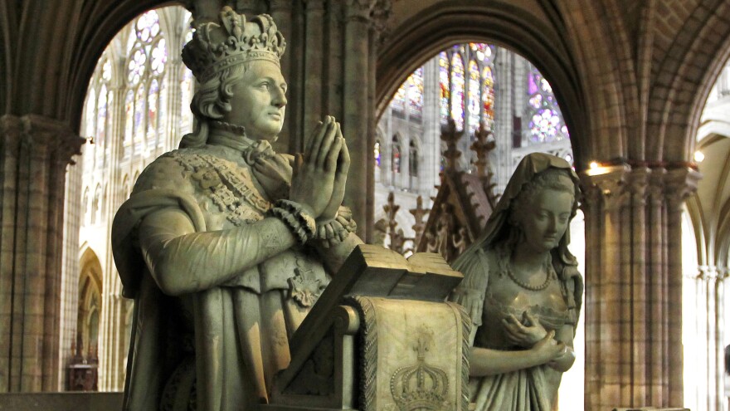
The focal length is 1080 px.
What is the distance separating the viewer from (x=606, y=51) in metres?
15.7

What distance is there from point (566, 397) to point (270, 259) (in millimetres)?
23172

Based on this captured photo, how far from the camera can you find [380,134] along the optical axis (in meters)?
31.1

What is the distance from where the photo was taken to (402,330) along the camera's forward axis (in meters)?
1.79

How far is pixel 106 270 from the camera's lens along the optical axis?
2805cm

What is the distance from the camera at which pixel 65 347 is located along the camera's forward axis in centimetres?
2483

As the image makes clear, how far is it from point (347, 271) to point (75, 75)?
47.5 feet

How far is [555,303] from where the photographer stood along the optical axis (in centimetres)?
273

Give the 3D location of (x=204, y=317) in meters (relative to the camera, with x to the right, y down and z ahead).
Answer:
(-0.29, 0.20, 1.93)

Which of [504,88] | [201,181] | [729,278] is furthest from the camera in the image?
[504,88]

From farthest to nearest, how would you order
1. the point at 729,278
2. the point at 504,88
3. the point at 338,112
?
the point at 504,88, the point at 729,278, the point at 338,112

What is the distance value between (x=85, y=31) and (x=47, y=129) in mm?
2009

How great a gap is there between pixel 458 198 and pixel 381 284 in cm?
1325

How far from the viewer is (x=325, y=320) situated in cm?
178

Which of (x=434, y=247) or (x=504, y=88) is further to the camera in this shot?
(x=504, y=88)

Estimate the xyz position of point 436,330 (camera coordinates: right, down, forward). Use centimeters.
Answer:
(12, 21, 184)

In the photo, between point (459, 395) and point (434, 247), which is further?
point (434, 247)

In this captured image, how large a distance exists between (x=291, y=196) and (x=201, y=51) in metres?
0.39

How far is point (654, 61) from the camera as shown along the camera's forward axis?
51.3 ft

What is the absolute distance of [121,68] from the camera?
28812 millimetres

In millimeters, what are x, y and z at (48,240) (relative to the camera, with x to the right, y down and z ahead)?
(-4057, 447, 13883)

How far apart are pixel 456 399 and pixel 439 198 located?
13.5 metres

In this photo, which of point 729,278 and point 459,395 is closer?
point 459,395
